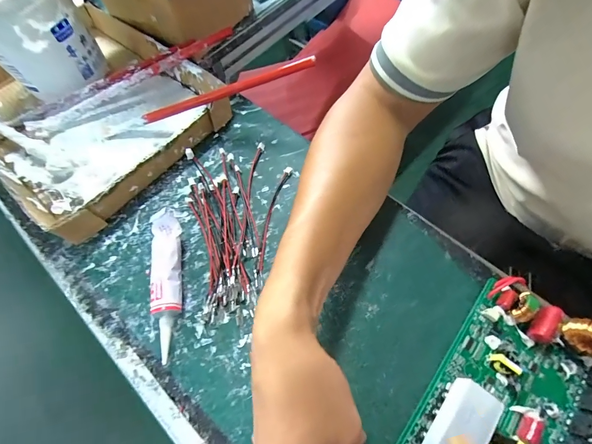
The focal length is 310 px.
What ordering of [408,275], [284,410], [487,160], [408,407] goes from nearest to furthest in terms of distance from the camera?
[284,410], [408,407], [408,275], [487,160]

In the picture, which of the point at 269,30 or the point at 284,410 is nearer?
the point at 284,410

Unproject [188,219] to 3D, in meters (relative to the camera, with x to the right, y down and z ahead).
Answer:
(-0.112, -0.003, 0.320)

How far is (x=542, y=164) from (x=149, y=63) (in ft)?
1.467

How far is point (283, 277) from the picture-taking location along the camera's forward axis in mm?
201

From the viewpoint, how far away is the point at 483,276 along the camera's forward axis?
0.281 m

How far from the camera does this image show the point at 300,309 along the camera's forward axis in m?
0.189

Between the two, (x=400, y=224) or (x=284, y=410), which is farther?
(x=400, y=224)

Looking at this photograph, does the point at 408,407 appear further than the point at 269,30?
No

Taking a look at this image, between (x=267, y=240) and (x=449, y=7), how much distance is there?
0.232 meters

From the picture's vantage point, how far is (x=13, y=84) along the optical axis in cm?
42.8

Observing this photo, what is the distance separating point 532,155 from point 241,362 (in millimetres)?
333

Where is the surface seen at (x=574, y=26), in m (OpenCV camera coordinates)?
(0.177, -0.124, 0.196)

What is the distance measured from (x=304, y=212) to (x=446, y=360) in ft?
0.549

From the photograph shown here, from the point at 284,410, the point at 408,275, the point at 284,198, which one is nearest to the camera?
the point at 284,410

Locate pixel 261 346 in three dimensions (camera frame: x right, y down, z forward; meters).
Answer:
(-0.020, 0.072, 0.180)

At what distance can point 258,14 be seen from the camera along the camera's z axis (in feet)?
1.486

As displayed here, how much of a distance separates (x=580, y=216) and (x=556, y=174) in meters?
0.051

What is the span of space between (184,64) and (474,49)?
32.2 cm

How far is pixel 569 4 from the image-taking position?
0.189 meters

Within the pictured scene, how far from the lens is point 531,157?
302 mm

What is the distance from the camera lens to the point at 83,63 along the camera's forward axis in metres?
0.395

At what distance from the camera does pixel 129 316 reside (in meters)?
0.280
